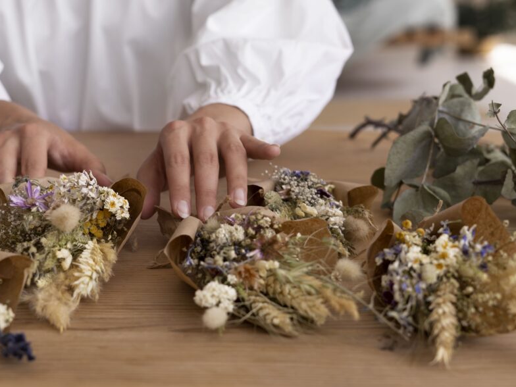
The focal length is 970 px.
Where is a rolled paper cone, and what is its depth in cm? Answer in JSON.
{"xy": [287, 228], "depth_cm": 70.1}
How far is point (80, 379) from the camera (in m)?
0.615
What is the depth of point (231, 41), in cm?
104.4
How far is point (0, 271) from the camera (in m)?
0.678
